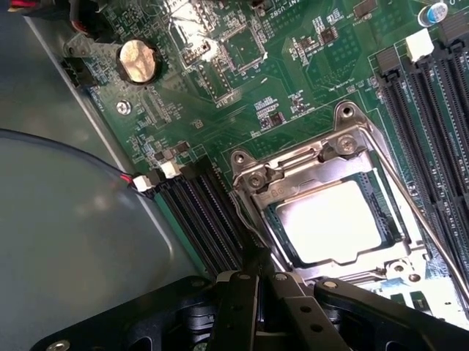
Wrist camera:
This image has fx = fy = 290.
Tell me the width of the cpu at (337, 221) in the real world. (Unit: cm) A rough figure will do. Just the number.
4
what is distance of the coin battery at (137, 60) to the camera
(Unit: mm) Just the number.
143
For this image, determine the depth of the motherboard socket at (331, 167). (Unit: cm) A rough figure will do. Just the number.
13
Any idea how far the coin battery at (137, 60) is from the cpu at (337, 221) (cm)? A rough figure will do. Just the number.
13
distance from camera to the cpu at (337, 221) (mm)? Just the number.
142
